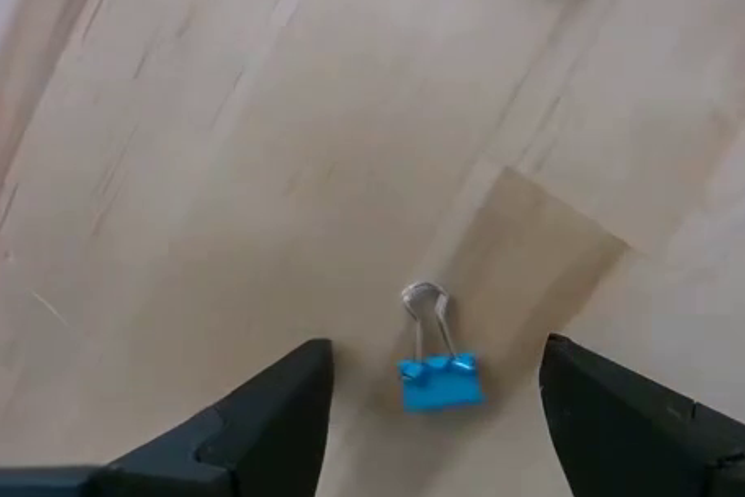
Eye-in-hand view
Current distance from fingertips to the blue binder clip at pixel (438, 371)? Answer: Roughly 0.3 centimeters.
